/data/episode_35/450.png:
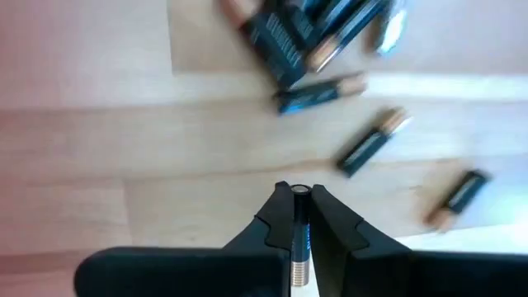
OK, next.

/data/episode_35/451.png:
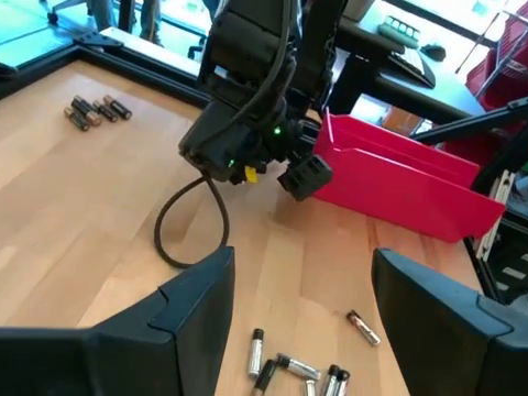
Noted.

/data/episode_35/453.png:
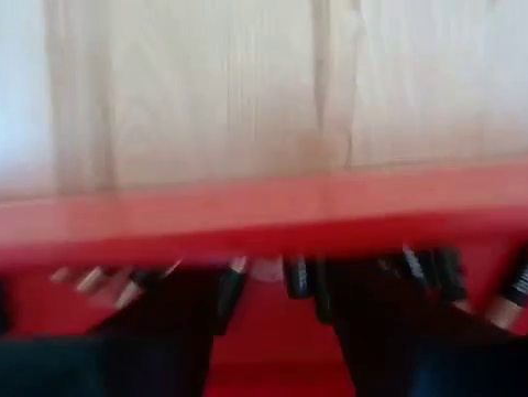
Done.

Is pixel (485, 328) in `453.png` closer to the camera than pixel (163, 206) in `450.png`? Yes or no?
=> yes
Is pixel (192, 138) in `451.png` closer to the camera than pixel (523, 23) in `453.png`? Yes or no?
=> no
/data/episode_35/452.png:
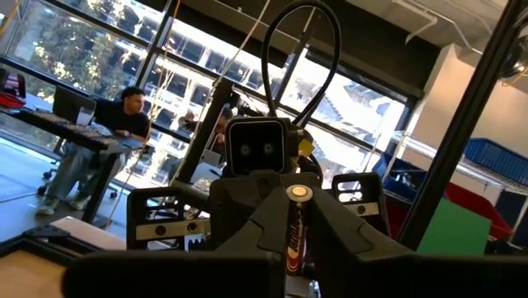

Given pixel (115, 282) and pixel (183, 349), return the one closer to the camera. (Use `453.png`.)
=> pixel (183, 349)
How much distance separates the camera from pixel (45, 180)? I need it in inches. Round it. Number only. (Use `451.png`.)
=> 15
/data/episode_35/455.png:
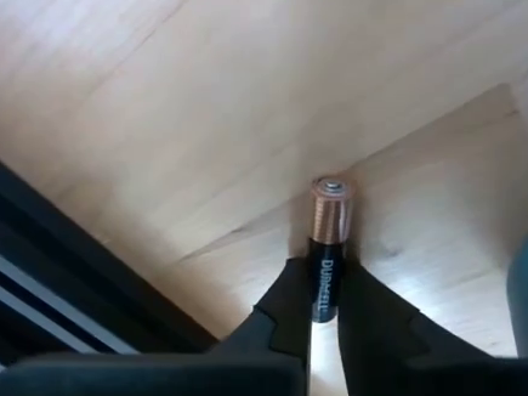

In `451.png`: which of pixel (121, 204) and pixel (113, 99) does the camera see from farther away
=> pixel (113, 99)
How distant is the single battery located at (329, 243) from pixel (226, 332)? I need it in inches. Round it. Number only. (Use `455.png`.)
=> 2
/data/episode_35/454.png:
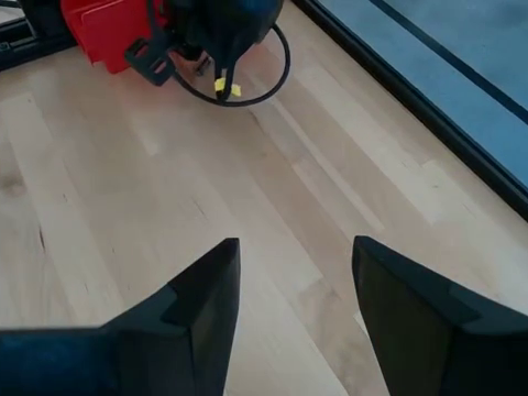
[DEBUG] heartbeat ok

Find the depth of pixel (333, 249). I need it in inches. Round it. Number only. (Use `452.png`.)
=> 3
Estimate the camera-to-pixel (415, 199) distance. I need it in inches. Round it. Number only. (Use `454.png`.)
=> 17
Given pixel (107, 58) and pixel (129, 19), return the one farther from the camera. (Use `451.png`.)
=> pixel (129, 19)
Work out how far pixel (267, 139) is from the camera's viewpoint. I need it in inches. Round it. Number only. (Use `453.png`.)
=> 5
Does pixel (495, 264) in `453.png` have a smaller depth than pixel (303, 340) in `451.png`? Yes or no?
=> yes
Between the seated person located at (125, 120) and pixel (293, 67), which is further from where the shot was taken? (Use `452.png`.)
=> pixel (293, 67)
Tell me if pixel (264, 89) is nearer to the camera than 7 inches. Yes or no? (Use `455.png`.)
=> yes
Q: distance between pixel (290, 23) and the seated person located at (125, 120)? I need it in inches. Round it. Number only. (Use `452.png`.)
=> 79
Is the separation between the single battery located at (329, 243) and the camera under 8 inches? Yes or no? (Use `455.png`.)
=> yes
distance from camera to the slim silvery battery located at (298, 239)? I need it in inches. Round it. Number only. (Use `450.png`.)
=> 4
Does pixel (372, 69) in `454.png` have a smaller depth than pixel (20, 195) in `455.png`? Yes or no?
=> no
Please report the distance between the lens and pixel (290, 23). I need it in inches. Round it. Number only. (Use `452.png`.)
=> 117
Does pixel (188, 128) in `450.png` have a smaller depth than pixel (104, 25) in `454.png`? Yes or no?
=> yes
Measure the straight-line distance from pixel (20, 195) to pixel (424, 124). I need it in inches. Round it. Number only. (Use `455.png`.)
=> 4
